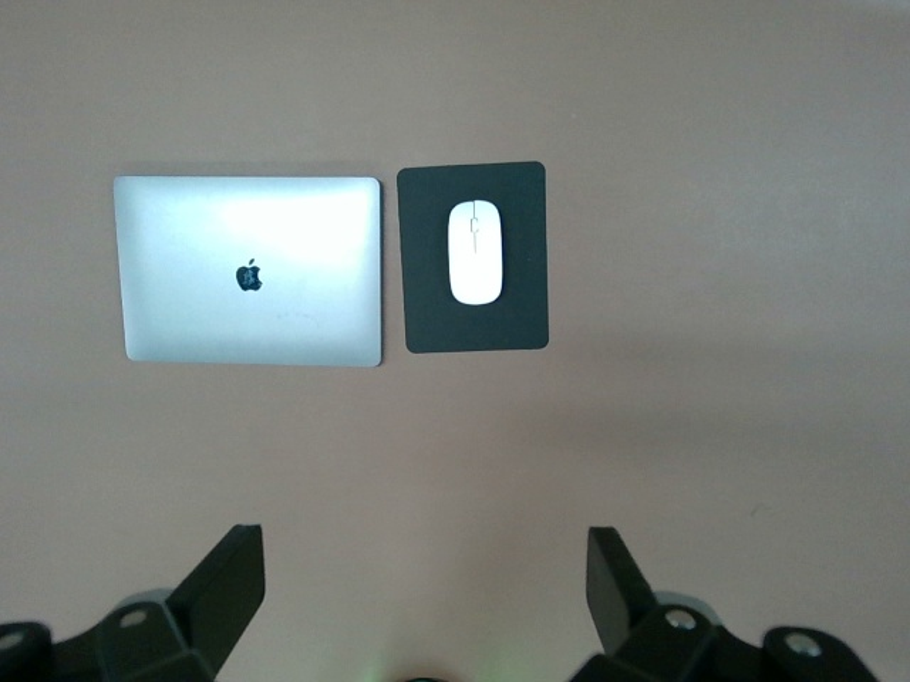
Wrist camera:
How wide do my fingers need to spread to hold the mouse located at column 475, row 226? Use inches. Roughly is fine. Approximately 2in
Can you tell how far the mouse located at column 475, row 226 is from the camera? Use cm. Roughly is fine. Approximately 61cm
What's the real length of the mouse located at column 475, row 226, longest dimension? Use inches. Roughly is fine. Approximately 4in
